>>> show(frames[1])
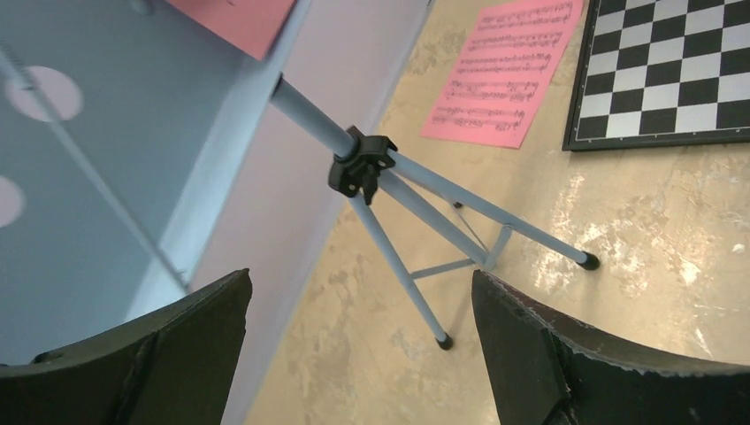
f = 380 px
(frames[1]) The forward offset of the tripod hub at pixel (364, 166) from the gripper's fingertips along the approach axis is 151 millimetres.
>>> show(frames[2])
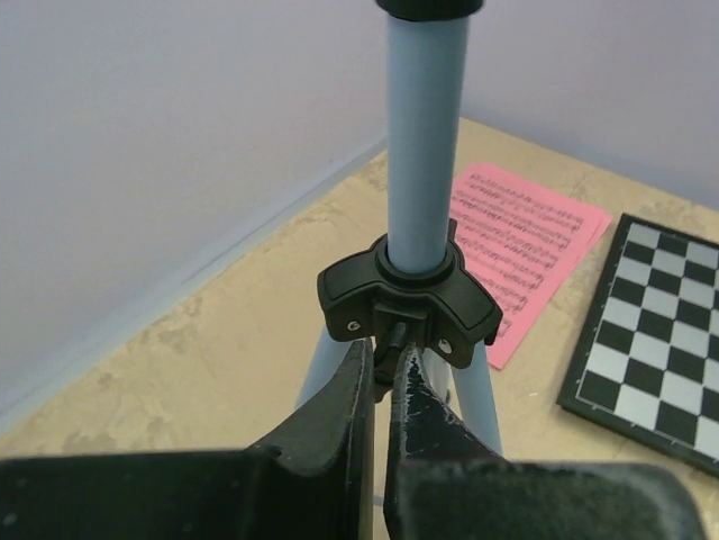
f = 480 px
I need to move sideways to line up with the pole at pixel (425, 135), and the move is 11 millimetres to the right.
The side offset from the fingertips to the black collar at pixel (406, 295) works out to 6 millimetres to the right.
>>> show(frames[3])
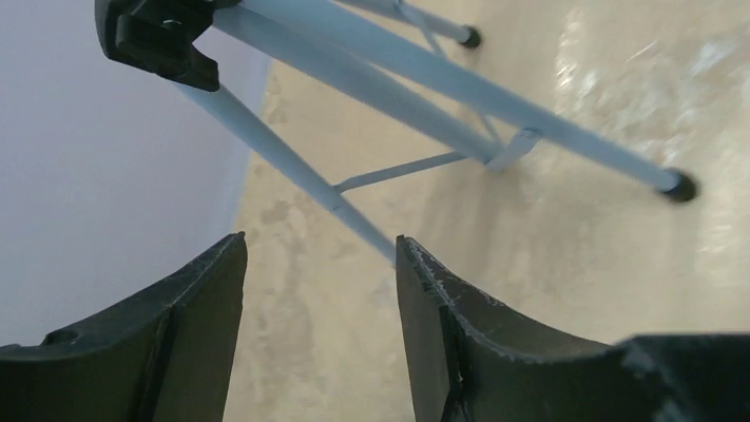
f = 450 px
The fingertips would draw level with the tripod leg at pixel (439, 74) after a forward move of 68 millimetres.
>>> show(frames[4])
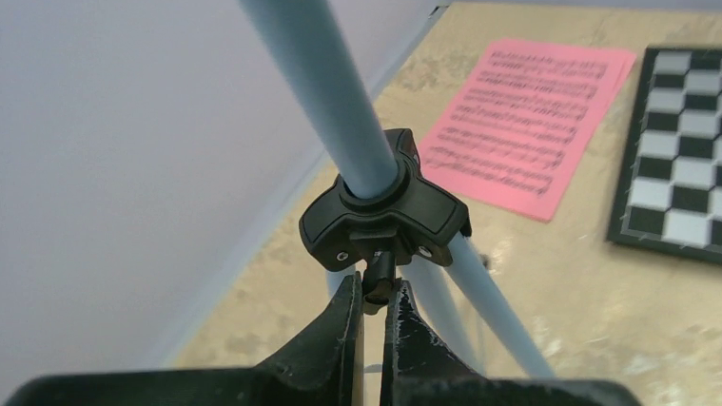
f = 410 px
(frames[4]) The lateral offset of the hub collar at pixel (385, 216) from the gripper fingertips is 3 millimetres to the right.
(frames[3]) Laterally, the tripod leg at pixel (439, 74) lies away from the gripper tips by 46 millimetres to the right.
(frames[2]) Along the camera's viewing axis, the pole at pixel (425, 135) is 120 millimetres out.
